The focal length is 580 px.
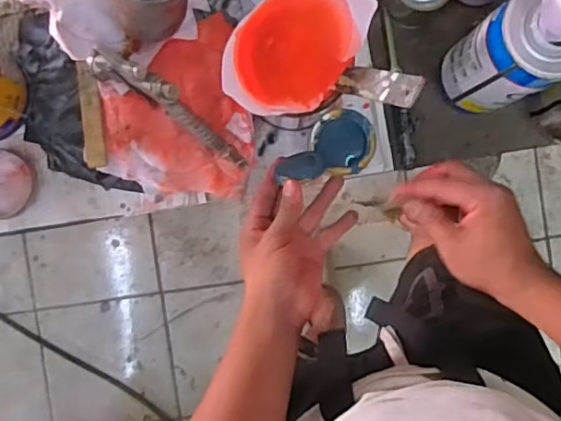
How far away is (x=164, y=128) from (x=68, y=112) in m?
0.114

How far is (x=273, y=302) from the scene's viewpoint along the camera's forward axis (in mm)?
510

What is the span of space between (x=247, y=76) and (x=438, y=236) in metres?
0.217

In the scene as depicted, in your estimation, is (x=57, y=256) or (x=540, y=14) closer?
(x=540, y=14)

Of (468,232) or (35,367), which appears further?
(35,367)

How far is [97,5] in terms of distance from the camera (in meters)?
0.586

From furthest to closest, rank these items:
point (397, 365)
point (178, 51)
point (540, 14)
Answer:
point (178, 51)
point (397, 365)
point (540, 14)

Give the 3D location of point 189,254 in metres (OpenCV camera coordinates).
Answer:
(-0.212, 0.100, 1.350)

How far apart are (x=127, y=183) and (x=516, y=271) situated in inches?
16.14

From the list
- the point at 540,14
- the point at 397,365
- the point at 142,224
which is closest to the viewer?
the point at 540,14

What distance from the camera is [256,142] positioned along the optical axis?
0.652m

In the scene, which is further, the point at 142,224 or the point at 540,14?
the point at 142,224

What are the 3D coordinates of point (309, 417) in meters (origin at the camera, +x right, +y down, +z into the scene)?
(0.025, 0.180, 0.513)

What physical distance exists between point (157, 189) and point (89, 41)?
0.174m

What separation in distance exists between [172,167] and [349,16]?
259mm

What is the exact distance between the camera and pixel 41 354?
53.02 inches

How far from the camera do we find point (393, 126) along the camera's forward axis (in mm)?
653

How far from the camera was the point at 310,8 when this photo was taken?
50.9 centimetres

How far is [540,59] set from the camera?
46.8 cm

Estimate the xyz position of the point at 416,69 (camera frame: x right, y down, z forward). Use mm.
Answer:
(154, -161, 663)

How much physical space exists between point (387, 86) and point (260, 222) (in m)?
0.183

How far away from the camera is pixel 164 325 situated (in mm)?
1359

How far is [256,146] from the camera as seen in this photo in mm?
653
